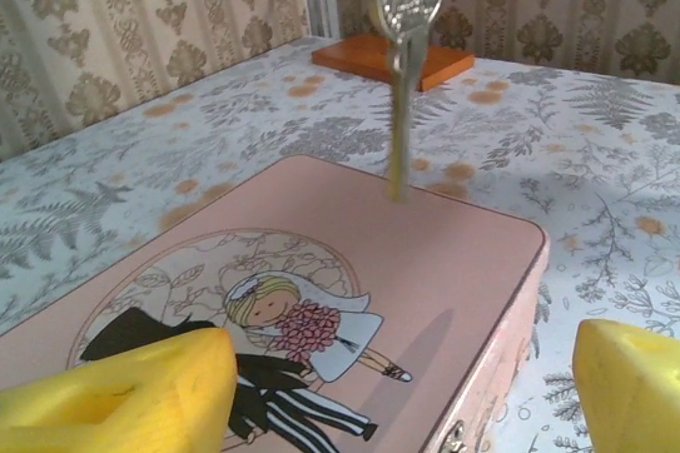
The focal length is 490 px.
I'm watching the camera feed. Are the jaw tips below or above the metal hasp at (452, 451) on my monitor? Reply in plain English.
In the camera image, the jaw tips are above the metal hasp at (452, 451).
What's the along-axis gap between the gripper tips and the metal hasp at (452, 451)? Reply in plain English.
Projected onto the approach axis, the distance from the fingertips to the metal hasp at (452, 451) comes to 1.5 in.
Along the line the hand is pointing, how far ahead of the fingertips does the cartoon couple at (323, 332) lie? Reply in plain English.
The cartoon couple at (323, 332) lies ahead of the gripper tips, along the gripper axis, by 3.1 in.
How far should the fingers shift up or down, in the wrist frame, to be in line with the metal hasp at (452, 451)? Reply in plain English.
Viewed through the wrist-mounted camera, the metal hasp at (452, 451) is displaced vertically from the gripper's boresight by 3.4 in down.
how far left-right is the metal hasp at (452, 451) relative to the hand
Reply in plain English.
The side offset from the fingertips to the metal hasp at (452, 451) works out to 0.7 in right.
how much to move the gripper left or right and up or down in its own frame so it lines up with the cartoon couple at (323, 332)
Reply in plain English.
To center the cartoon couple at (323, 332) on the tool axis, the gripper moves 1.2 in left and 2.8 in down.
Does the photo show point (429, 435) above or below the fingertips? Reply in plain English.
Point (429, 435) appears below the fingertips in the photo.
